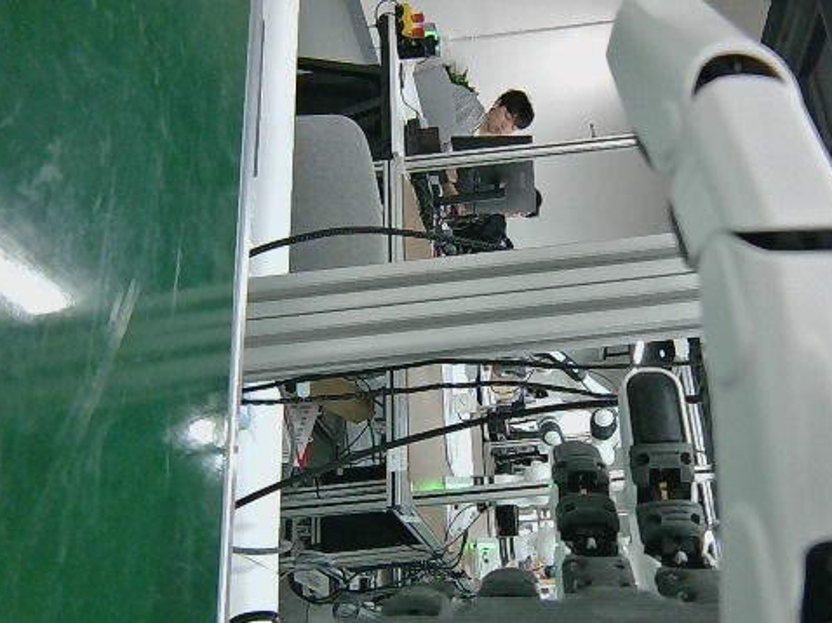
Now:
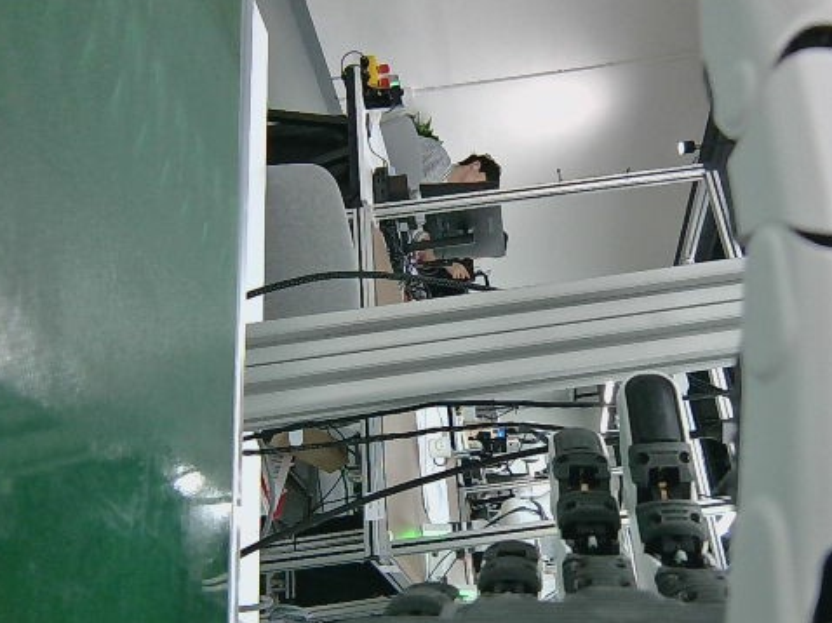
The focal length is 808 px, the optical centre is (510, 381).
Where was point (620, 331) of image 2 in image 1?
[622, 295]
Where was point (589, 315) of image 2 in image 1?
[592, 278]
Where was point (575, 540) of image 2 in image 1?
on the gripper
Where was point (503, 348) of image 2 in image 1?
[507, 309]
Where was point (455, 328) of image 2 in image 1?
[460, 287]
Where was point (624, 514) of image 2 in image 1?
moved
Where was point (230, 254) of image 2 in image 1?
[238, 211]
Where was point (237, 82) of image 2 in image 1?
[251, 40]
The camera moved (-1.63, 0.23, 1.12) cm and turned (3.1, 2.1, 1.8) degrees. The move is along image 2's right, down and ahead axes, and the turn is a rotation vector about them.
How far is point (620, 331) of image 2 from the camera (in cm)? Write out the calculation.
In image 1: (622, 295)
Lens distortion: small
Without the rotation = (622, 295) rotated by (-3.1, -2.1, -1.8) degrees = (589, 336)
Parallax in x = 589 − 620 = -31 px
Pixels from centre = 589 − 510 = 79 px
Depth = (focal length × move right − pixels from centre × move ahead) / parallax = (808 × (-1.63) − 79 × 1.12) / (-31) = (-1317.04 − 88.48) / (-31) = -1405.52 / (-31) = 45.3 cm
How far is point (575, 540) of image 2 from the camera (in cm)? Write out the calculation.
In image 1: it moves with the camera, so can't triangulate
Estimated depth ≈ 23.4 cm
